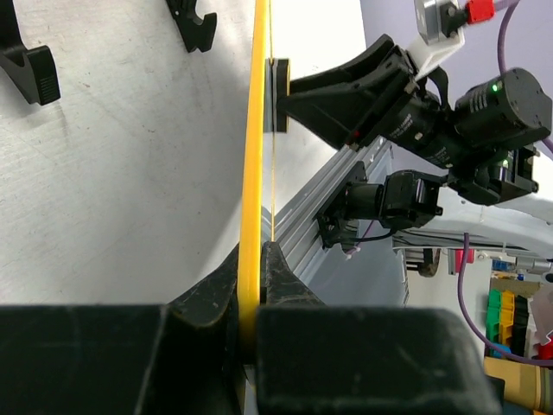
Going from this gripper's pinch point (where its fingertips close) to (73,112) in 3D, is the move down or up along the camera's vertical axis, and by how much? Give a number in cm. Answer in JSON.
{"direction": "up", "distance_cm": 8.3}

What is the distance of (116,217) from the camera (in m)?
0.255

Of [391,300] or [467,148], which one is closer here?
[467,148]

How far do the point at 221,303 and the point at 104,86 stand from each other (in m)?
0.225

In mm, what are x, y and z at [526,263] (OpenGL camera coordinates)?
(584, -119, -763)

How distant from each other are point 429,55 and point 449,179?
5.88 inches

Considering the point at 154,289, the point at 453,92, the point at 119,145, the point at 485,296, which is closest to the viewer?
the point at 119,145

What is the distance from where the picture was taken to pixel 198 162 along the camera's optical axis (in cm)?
32.0

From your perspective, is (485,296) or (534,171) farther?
(485,296)

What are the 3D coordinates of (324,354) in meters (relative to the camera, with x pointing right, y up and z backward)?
(0.005, -0.013, -0.031)

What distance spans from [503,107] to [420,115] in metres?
0.072

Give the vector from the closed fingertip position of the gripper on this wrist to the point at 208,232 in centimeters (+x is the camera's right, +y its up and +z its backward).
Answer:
(-5.5, -0.4, -18.7)

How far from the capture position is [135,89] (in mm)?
263

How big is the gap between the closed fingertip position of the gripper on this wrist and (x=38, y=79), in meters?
0.154

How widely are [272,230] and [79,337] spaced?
0.393 meters

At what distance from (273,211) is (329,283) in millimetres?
217

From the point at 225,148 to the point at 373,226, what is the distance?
0.450 meters

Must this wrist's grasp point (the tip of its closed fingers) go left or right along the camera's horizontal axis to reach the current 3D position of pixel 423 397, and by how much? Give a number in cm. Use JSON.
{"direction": "right", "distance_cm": 1.9}

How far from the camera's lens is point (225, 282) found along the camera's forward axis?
0.097m

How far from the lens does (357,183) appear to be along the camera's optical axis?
1.926 feet

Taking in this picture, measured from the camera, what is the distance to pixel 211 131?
332 mm

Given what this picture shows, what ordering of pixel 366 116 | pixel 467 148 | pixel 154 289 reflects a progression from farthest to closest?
pixel 467 148 → pixel 366 116 → pixel 154 289

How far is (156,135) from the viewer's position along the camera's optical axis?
0.921 feet

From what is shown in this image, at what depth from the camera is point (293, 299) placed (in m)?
0.084

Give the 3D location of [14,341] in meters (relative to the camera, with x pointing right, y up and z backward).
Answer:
(-0.025, -0.013, -0.032)

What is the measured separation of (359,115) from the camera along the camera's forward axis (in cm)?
33.4

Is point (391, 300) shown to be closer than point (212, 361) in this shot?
No
